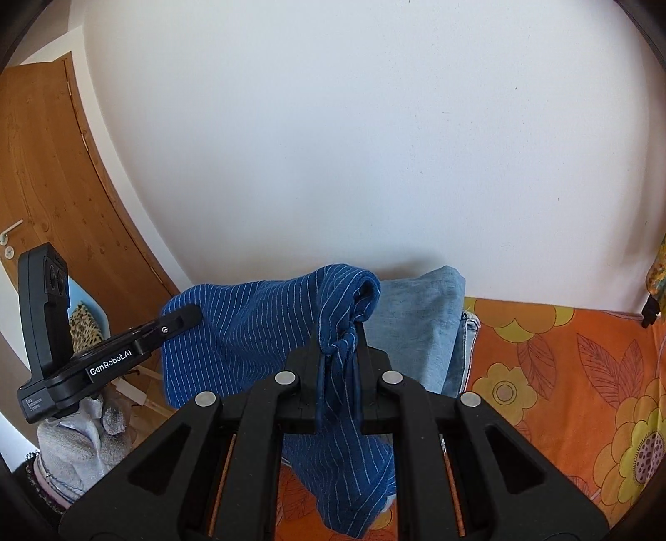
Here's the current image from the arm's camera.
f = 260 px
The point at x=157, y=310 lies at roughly 1227 mm from the camera.
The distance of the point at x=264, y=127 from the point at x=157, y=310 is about 1399 mm.
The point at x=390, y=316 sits 261 mm from the camera.
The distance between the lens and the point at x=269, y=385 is 72 mm.
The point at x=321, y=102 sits 233 mm from the camera.
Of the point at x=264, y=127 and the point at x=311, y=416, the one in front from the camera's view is the point at x=311, y=416.
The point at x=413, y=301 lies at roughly 251 mm from the camera.
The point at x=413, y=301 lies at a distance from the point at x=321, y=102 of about 230 mm.
